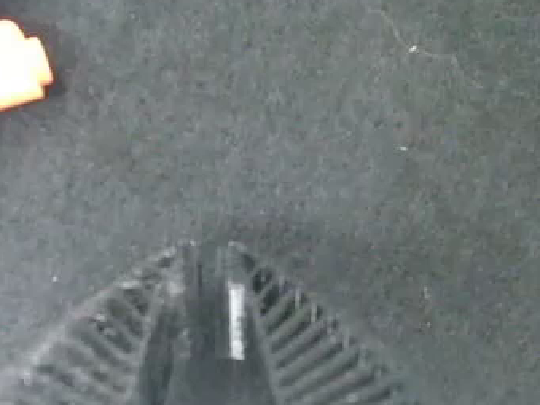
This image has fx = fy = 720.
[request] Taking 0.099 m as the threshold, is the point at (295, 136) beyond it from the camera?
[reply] Yes.
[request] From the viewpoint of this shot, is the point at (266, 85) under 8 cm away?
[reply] No.
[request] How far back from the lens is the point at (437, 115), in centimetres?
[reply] 15.7 cm.
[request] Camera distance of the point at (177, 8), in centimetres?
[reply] 14.5 cm.
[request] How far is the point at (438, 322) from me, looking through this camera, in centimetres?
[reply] 15.9 cm.
